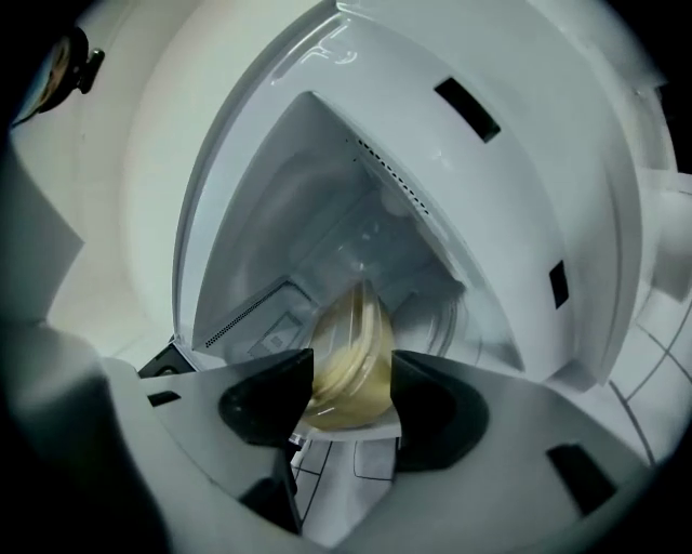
1. Given the spot at pixel column 278, row 348 and the spot at pixel column 212, row 252, return the one closer to the camera. Reply in plain English.
Weighing the spot at pixel column 278, row 348 against the spot at pixel column 212, row 252 for camera distance, the nearer is the spot at pixel column 212, row 252.
2. What's the camera depth reading for the spot at pixel column 374, row 226? Reply in plain English.
The depth at the spot at pixel column 374, row 226 is 12.1 inches.
3. The spot at pixel column 351, row 240 — depth? Reply in plain English.
The camera sees the spot at pixel column 351, row 240 at a depth of 13.0 inches.
4. distance from camera to the spot at pixel column 483, row 245? Reply in plain English.
The camera is separated from the spot at pixel column 483, row 245 by 1.8 inches.
5. Compare the spot at pixel column 203, row 209 with the spot at pixel column 273, row 302: which one is closer to the camera? Reply in plain English.
The spot at pixel column 203, row 209 and the spot at pixel column 273, row 302 differ in depth, and the closer of them is the spot at pixel column 203, row 209.
6. If you stretched a string from the spot at pixel column 278, row 348 straight to the spot at pixel column 203, row 209, how long would it be? Reply in plain English.
A string stretched from the spot at pixel column 278, row 348 to the spot at pixel column 203, row 209 would measure 11.3 inches.
7. How much is the distance from the spot at pixel column 351, row 240 to the spot at pixel column 483, row 245? Reply in plain English.
The spot at pixel column 351, row 240 and the spot at pixel column 483, row 245 sit about 11.6 inches from each other.
